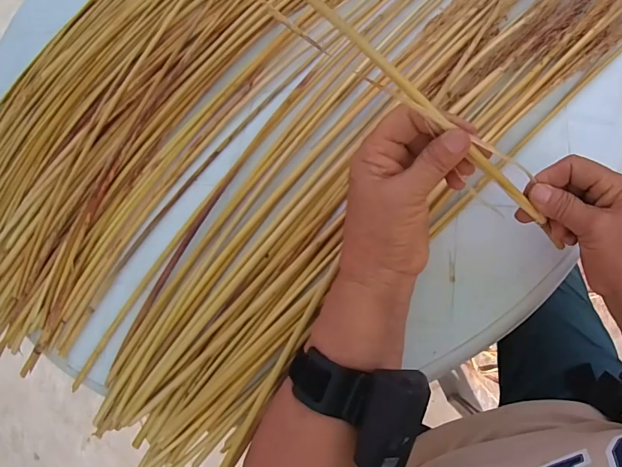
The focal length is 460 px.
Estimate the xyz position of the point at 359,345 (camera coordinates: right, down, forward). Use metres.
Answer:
(0.028, 0.069, 0.278)

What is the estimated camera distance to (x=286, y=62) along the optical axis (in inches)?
16.98

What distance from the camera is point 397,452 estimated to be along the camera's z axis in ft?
0.84

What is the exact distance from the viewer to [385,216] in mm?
270

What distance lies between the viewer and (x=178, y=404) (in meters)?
0.35

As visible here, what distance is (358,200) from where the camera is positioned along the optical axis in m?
0.28

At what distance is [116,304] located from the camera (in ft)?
1.29

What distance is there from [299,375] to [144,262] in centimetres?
18.7

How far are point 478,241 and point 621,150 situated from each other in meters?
0.17

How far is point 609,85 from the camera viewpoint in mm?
366

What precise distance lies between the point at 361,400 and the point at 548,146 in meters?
0.27

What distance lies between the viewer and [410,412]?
24.9 cm

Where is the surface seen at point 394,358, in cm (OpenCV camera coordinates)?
(5.3, 8.5, 30.2)

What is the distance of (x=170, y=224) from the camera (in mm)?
403

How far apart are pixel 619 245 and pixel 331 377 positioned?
20.2cm

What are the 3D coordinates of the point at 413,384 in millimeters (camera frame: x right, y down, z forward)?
(55, 87, 252)
